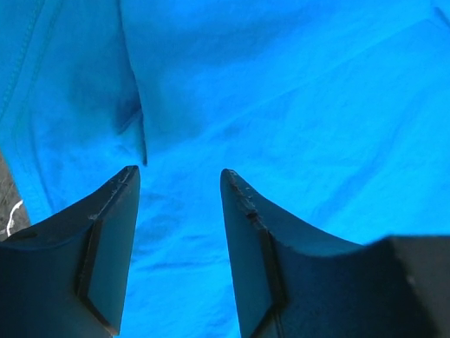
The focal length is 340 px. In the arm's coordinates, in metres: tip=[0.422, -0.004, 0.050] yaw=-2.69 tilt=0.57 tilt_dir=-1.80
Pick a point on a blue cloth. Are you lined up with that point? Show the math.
Blue cloth: pixel (283, 53)
Spot straight below the gripper: (160, 149)
Gap right in the picture ≈ 0.065 m
Gap up in the picture ≈ 0.045 m
Picture right, in the arm's axes = (cos(yaw), sin(yaw)) = (cos(-2.69), sin(-2.69)) = (-0.900, -0.436)
Picture up, in the arm's axes = (-sin(yaw), cos(yaw)) = (0.436, -0.900)
Move = gap right × picture right + gap up × picture up = 0.065 × (-0.900, -0.436) + 0.045 × (0.436, -0.900) = (-0.039, -0.069) m
Goal = tip + move = (0.422, -0.004) + (-0.039, -0.069) = (0.383, -0.073) m
Distance to move = √((-0.039)² + (-0.069)²) = 0.079 m
Lined up (within 0.02 m)? 0.079 ≥ 0.02, so no
